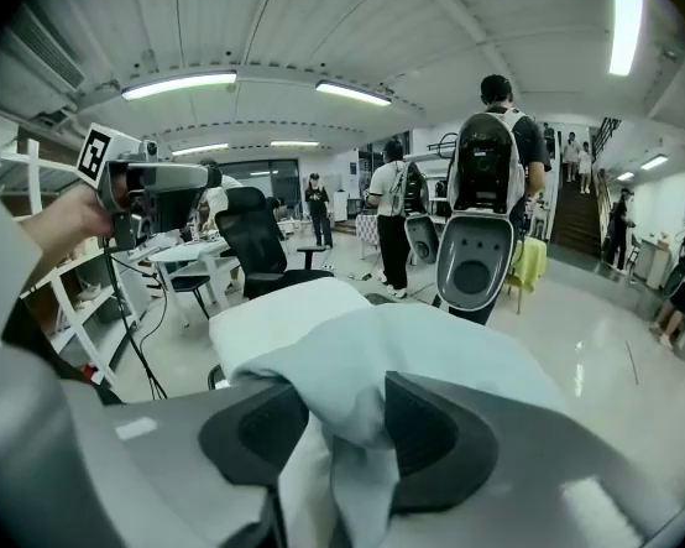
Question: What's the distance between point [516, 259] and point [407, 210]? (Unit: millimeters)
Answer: 1067 millimeters

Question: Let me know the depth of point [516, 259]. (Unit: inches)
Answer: 50.0 inches

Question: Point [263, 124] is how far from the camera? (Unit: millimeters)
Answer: 3381 millimeters

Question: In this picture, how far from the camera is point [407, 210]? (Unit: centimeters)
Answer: 152.4 centimeters

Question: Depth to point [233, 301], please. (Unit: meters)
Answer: 2.101 meters

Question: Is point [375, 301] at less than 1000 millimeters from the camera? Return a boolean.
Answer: true

